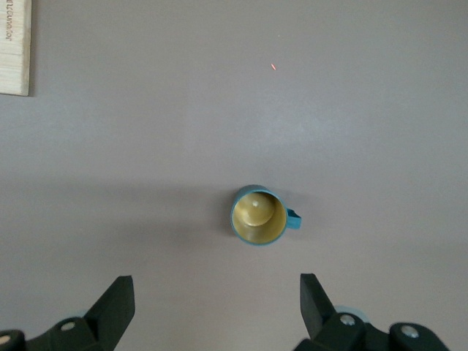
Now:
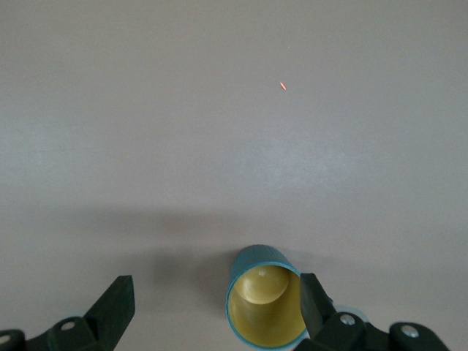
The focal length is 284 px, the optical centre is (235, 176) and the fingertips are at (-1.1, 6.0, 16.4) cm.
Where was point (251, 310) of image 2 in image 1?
[249, 228]
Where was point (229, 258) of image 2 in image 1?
[231, 194]
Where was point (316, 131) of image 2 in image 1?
[297, 101]
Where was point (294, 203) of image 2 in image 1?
[279, 155]
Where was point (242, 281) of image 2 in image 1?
[241, 210]
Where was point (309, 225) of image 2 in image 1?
[290, 171]
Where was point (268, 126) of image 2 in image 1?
[261, 97]
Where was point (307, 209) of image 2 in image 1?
[289, 159]
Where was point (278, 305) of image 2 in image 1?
[267, 225]
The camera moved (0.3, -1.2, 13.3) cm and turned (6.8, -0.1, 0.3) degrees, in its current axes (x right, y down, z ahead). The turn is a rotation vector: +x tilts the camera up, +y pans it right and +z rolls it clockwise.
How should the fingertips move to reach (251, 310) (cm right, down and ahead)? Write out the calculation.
Same point in image 1: (249, 228)
Lens distortion: small
Corrected for the turn = (249, 228) rotated by (-6.8, 0.1, -0.3) degrees = (250, 264)
Parallax in y = 264 − 310 = -46 px
Pixels from centre = 264 − 176 = 88 px
Depth = (focal length × move down − pixels from centre × move ahead) / parallax = (284 × (-1.2) − 88 × 13.3) / (-46) = (-340.8 − 1170.4) / (-46) = -1511.2 / (-46) = 32.9 cm
Right of the camera = (x − centre x) × depth / focal length = (251 − 235) × 32.9 / 284 = 1.9 cm
Down from the camera = (y − centre y) × depth / focal length = (310 − 176) × 32.9 / 284 = 15.5 cm
From the fingertips = (right, down, depth) − fingertips = (1.9, 15.5, 32.9) − (-1.1, 6.0, 16.4) = (3.0, 9.5, 16.5) cm
Is that point where the fingertips would close? no
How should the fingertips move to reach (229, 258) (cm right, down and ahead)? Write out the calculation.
Same point in image 1: (231, 194)
Lens distortion: small
Corrected for the turn = (231, 194) rotated by (-6.8, 0.1, -0.3) degrees = (232, 228)
Parallax in y = 228 − 258 = -30 px
Pixels from centre = 228 − 176 = 52 px
Depth = (focal length × move down − pixels from centre × move ahead) / parallax = (284 × (-1.2) − 52 × 13.3) / (-30) = (-340.8 − 691.6) / (-30) = -1032.4 / (-30) = 34.4 cm
Right of the camera = (x − centre x) × depth / focal length = (229 − 235) × 34.4 / 284 = -0.7 cm
Down from the camera = (y − centre y) × depth / focal length = (258 − 176) × 34.4 / 284 = 9.9 cm
From the fingertips = (right, down, depth) − fingertips = (-0.7, 9.9, 34.4) − (-1.1, 6.0, 16.4) = (0.4, 3.9, 18.0) cm
Is that point where the fingertips would close? no
